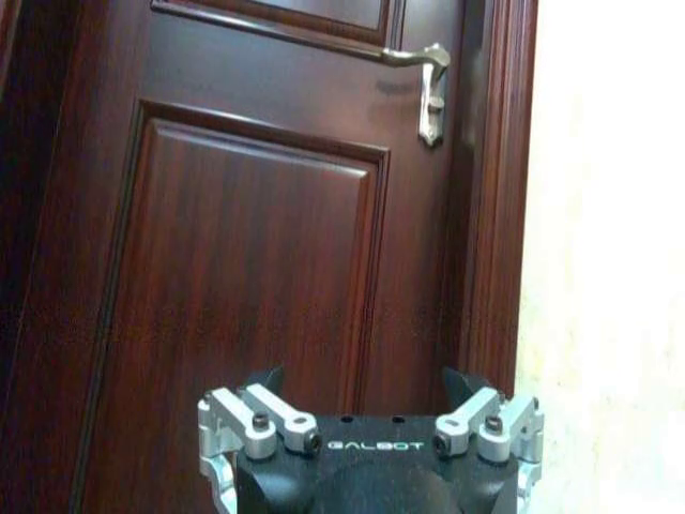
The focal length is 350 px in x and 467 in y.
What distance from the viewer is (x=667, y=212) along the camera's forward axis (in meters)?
0.548

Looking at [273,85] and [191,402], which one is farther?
[273,85]

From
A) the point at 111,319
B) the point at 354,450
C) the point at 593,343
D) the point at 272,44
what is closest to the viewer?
the point at 354,450

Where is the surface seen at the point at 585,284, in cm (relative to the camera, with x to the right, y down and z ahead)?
(35.9, 2.7, 52.7)

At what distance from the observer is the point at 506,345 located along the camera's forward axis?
1.603 feet

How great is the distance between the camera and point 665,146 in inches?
22.00

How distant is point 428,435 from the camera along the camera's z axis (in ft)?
0.435

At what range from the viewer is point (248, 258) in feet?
1.945

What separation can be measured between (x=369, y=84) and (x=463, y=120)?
0.572ft

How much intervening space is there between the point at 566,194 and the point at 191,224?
607mm

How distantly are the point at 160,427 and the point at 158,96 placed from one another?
418 millimetres

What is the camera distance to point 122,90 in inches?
23.49

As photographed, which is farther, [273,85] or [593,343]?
[273,85]

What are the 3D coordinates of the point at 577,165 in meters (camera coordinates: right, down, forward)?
(0.357, -0.112, 0.544)

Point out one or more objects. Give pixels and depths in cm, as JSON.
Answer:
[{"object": "metal lever handle", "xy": [427, 86], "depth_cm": 63.0}]

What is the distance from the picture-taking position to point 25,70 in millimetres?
517

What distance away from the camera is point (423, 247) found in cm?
61.4

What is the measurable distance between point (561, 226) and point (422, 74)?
308mm
